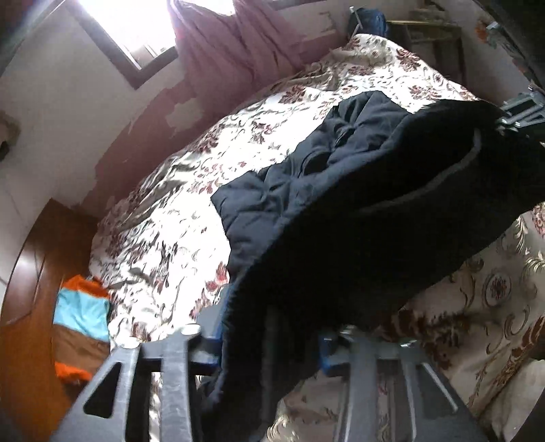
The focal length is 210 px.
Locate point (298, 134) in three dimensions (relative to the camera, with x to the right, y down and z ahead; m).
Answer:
(0.081, -0.284, 0.530)

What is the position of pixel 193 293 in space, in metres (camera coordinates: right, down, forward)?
(-0.143, 0.107, 0.371)

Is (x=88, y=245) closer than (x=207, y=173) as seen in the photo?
No

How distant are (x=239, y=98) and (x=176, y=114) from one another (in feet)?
1.16

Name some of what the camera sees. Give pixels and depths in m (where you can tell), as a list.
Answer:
- bed (176, 210): 0.564 m
- dark padded jacket (306, 177)

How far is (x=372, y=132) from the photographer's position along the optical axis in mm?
337

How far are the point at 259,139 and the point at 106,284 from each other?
899mm

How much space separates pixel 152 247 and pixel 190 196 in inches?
10.41

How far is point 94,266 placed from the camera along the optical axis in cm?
80.1

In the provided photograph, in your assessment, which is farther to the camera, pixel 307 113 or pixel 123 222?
pixel 123 222

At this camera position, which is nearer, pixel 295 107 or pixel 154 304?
pixel 154 304

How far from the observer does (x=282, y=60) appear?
2.743ft

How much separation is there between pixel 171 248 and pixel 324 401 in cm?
47.3

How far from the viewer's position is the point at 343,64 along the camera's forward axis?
800mm

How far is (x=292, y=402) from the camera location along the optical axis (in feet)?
0.77

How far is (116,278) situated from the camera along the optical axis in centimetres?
71.6

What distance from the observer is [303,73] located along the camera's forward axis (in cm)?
84.0

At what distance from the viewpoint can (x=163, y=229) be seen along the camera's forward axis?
1.831 feet
